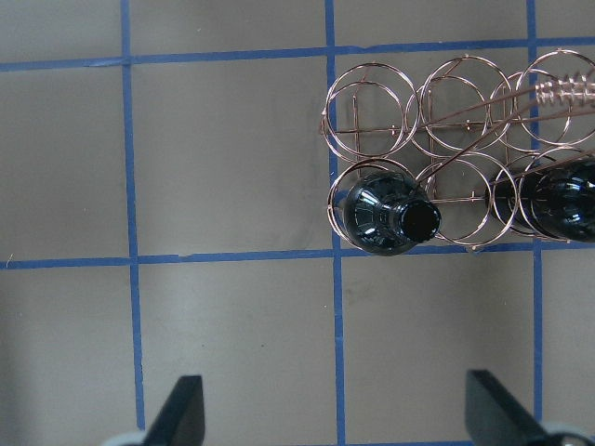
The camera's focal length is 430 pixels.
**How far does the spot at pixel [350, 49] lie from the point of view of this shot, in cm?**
approximately 50.3 cm

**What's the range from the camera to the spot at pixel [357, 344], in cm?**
approximately 51.7 cm

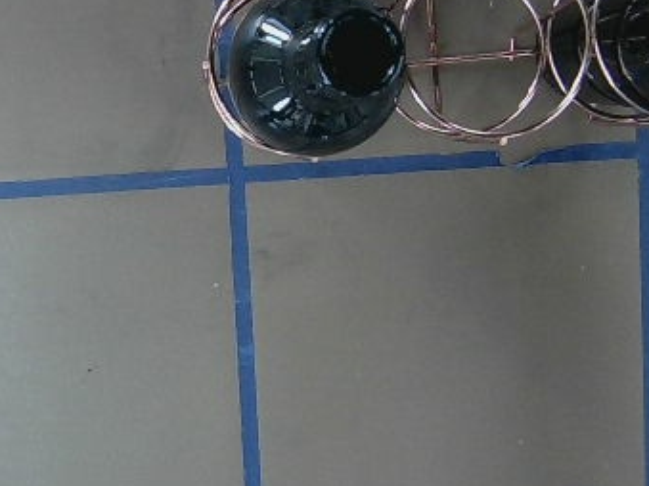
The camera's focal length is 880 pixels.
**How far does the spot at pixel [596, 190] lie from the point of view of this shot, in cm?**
approximately 53.4 cm

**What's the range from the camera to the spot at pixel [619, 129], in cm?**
approximately 53.0 cm

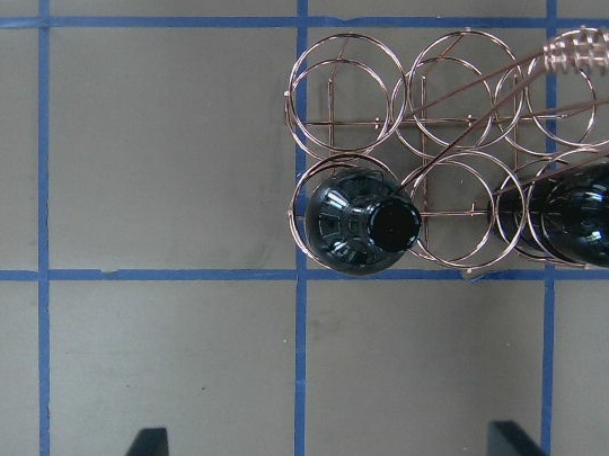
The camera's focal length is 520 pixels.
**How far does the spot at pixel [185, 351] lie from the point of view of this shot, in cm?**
approximately 49.2 cm

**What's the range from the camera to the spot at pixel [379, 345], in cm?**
approximately 49.8 cm

